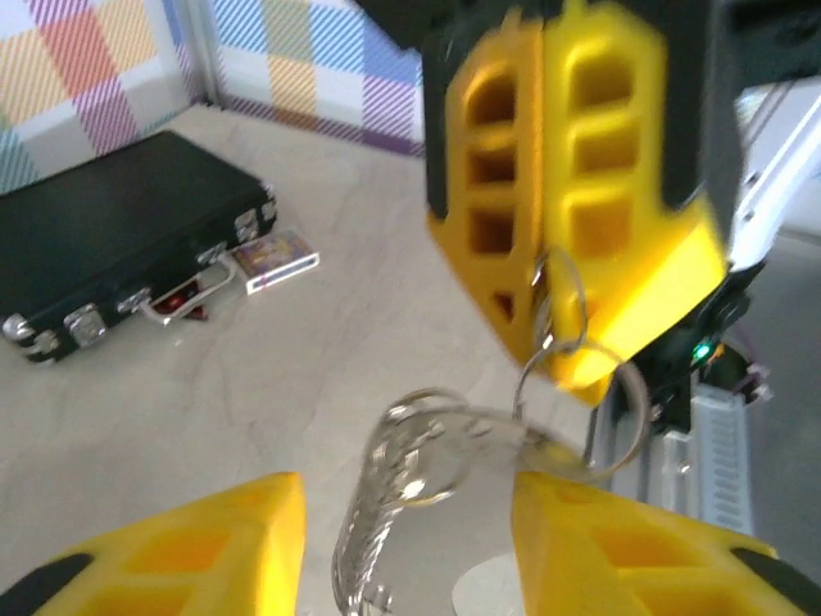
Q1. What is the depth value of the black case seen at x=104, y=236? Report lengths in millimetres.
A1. Depth: 503 mm.

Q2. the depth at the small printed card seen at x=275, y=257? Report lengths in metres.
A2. Depth: 0.568 m.

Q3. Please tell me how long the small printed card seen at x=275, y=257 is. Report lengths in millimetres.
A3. I'd say 84 mm.

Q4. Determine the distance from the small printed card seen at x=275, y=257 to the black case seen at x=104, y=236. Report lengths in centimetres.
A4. That's roughly 17.0 cm.

